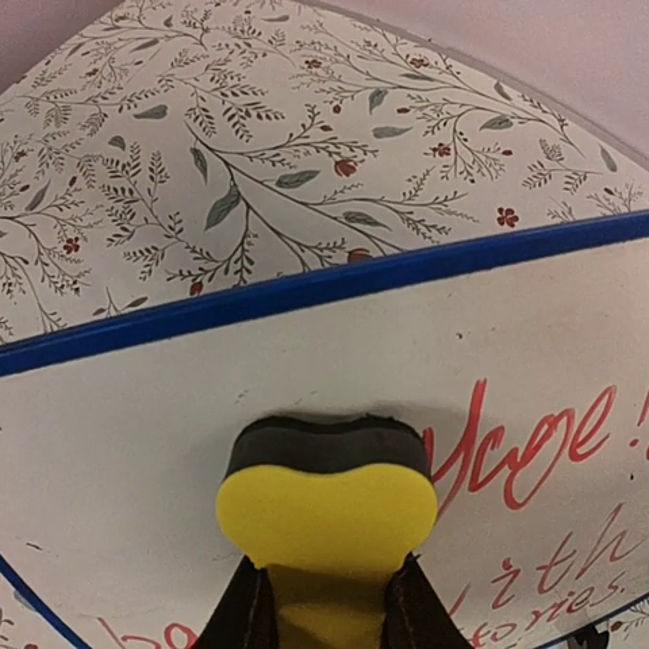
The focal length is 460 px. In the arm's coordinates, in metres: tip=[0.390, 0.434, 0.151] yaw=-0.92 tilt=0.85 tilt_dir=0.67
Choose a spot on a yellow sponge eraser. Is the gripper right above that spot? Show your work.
Yellow sponge eraser: at (326, 509)
Where the gripper would land: (328, 558)
Error right in the picture: about 0.000 m
Error up in the picture: about 0.012 m
Picture right, in the arm's axes = (cos(yaw), sin(yaw)) = (cos(-0.92), sin(-0.92)) = (0.606, -0.796)
Picture up, in the arm's axes = (-sin(yaw), cos(yaw)) = (0.796, 0.606)
Move = error right * picture right + error up * picture up = 0.000 * (0.606, -0.796) + 0.012 * (0.796, 0.606) = (0.010, 0.007) m
Target = tip + move = (0.390, 0.434) + (0.010, 0.007) = (0.400, 0.441) m
Length of the move = sqrt(0.010^2 + 0.007^2) = 0.012 m
Lined up (within 0.02 m)? 0.012 < 0.02, so yes
